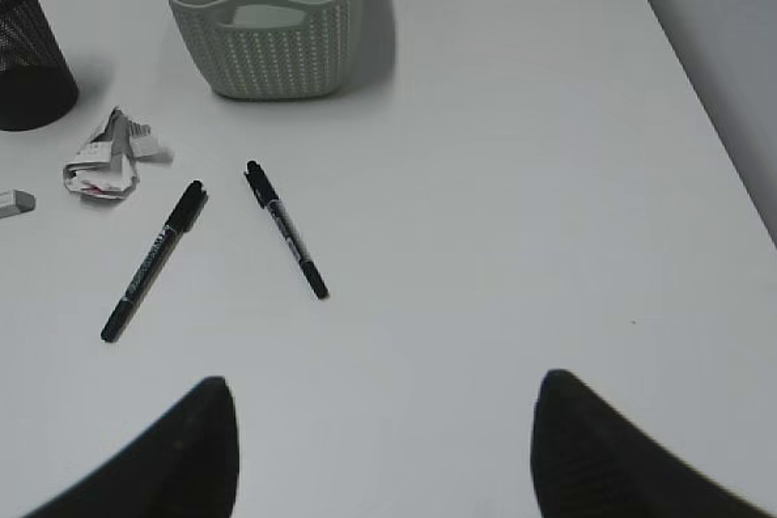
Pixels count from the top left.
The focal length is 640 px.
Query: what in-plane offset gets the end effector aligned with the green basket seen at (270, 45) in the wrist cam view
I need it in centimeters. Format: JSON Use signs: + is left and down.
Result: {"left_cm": 8.0, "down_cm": -4.0}
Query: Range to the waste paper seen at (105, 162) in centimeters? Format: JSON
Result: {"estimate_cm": 46.3}
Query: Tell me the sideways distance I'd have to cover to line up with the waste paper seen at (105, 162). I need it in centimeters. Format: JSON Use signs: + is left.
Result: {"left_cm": 19.7}
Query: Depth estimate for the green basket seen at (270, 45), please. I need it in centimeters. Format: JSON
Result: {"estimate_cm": 48.1}
